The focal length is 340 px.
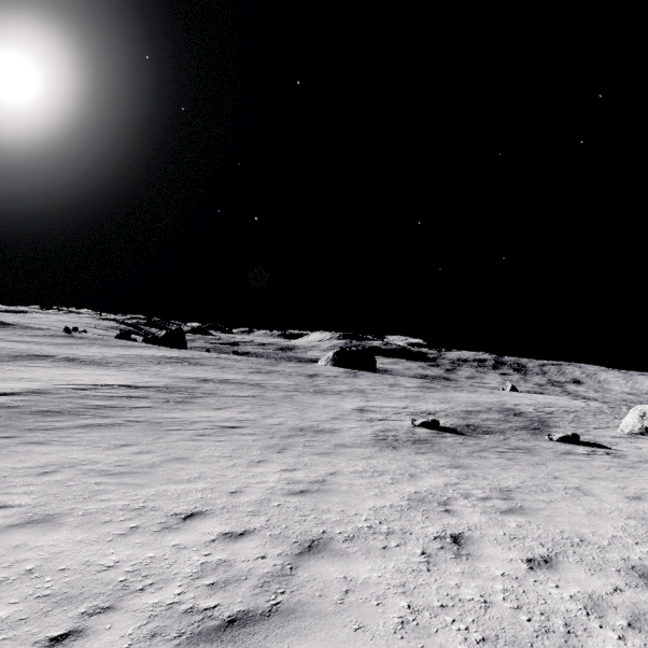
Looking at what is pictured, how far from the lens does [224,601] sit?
334 centimetres

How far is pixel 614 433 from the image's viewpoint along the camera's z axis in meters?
22.6

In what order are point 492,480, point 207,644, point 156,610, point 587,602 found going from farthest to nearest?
point 492,480 → point 587,602 → point 156,610 → point 207,644

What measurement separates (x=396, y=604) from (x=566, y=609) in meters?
1.72

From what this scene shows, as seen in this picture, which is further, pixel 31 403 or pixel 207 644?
pixel 31 403

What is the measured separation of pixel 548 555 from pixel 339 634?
344cm

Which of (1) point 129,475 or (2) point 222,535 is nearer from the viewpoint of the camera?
(2) point 222,535

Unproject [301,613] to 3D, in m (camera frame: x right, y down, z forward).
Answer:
(-0.21, 2.75, 3.19)

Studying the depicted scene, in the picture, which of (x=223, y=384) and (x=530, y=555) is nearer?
(x=530, y=555)

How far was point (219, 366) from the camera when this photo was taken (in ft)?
160

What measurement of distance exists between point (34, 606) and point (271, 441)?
30.4ft

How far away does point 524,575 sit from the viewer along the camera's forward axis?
4.07 m

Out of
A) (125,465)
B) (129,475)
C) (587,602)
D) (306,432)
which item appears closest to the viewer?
(587,602)

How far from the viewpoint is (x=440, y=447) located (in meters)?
14.0

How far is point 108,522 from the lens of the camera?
508 cm

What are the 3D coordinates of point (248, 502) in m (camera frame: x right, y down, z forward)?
(-1.40, 3.32, 6.27)

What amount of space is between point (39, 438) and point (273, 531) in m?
8.96

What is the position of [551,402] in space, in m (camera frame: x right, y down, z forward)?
(25.39, 8.92, 38.32)

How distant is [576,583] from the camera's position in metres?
3.93

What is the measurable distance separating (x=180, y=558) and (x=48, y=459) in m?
6.28

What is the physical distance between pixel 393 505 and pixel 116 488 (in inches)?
212

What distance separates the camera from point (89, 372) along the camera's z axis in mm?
29114

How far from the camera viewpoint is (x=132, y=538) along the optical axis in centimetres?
460
